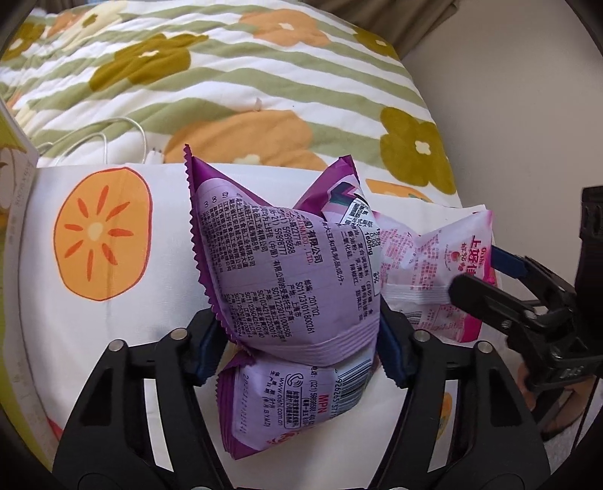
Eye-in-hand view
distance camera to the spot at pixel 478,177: 59.4 cm
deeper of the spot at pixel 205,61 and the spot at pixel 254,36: the spot at pixel 254,36
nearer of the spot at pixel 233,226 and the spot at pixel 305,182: the spot at pixel 233,226
